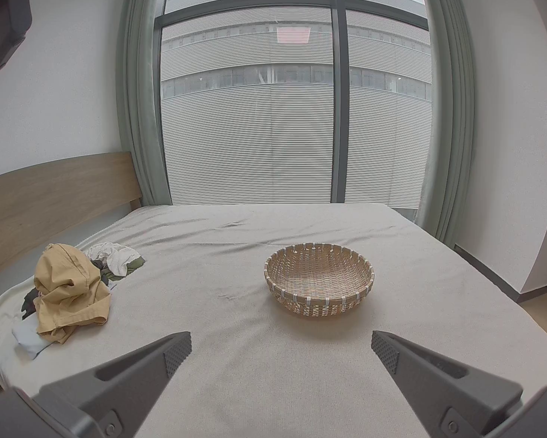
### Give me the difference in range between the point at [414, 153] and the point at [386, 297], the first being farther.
0.81 m.

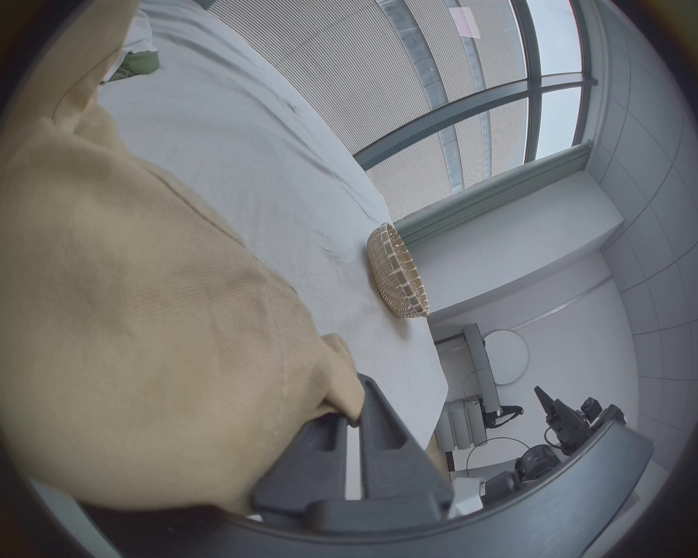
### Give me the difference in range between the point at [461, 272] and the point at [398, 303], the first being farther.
1.23 m.

